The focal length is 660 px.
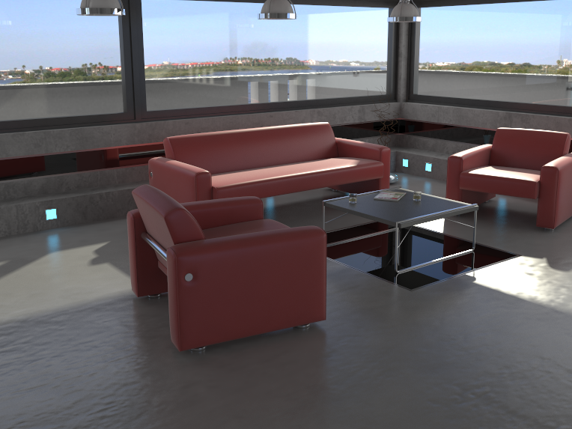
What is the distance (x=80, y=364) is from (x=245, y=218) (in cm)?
170

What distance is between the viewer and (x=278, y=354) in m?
4.07

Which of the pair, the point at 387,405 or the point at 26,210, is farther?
the point at 26,210

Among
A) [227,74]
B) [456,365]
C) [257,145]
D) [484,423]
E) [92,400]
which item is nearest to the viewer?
[484,423]

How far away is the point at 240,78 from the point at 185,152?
1.80 meters

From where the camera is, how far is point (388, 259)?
19.1 ft

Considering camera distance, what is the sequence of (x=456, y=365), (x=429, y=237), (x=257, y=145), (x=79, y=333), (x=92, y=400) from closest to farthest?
1. (x=92, y=400)
2. (x=456, y=365)
3. (x=79, y=333)
4. (x=429, y=237)
5. (x=257, y=145)

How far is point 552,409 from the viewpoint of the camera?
11.3 feet

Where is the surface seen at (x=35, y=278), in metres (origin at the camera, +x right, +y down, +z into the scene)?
(-2.02, 0.51, 5.39)

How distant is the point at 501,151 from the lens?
24.6 ft

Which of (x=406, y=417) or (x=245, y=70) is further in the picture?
(x=245, y=70)

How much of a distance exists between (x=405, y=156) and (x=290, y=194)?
2144 mm

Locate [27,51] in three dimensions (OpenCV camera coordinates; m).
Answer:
(-2.65, -1.68, 6.76)

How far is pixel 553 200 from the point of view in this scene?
21.3 feet

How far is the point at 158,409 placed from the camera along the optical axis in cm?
348

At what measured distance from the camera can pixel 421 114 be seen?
966cm

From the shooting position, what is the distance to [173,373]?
12.6 feet

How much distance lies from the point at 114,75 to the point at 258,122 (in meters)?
1.95

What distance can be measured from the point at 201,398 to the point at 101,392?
0.55 meters

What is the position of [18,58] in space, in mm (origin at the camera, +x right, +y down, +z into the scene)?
(-2729, -1596, 6715)

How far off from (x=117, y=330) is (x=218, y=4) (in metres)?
4.85

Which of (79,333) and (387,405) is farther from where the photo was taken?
(79,333)

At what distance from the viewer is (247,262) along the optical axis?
4.07 metres
